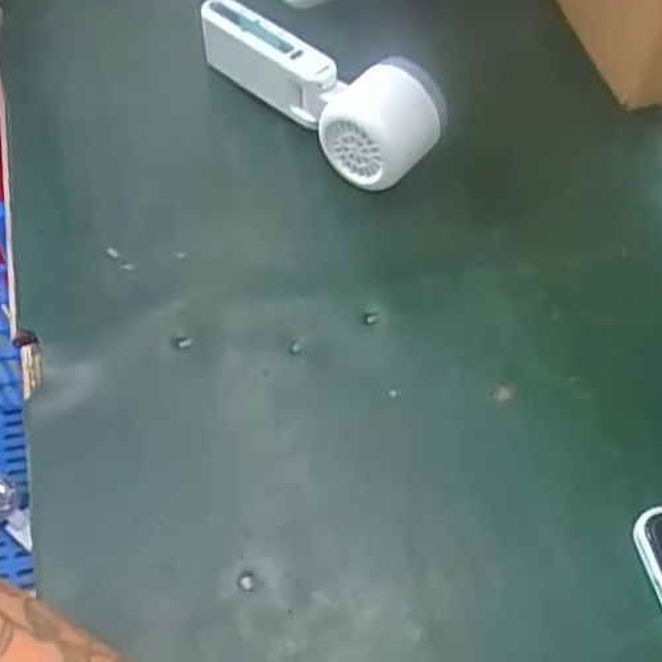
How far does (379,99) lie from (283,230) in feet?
0.31

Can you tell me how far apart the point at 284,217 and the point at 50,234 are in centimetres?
14.0

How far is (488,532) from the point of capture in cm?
40.8

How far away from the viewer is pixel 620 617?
39.0 cm

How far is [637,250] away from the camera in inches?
19.40

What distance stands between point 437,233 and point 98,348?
20.1 centimetres

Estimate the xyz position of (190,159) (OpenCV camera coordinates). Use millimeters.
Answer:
(-88, -106, 529)

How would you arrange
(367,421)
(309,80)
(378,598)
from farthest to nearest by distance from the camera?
(309,80) → (367,421) → (378,598)

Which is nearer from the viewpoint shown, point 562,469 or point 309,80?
point 562,469

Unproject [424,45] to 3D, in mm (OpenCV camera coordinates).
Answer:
(66, -203, 618)

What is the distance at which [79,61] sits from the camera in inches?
22.19

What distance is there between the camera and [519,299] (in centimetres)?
47.4

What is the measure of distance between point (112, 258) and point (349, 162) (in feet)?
0.48

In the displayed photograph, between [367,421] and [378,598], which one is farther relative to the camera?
[367,421]

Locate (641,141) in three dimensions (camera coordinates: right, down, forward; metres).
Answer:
(0.189, -0.115, 0.531)

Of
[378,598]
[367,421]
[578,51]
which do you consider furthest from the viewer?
[578,51]

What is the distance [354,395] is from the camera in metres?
0.44

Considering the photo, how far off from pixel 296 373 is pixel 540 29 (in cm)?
30.1

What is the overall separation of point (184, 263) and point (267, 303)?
5.4 cm

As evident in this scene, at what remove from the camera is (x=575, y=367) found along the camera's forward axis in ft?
1.48

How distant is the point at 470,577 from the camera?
0.40 meters

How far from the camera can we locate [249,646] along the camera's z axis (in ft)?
1.21
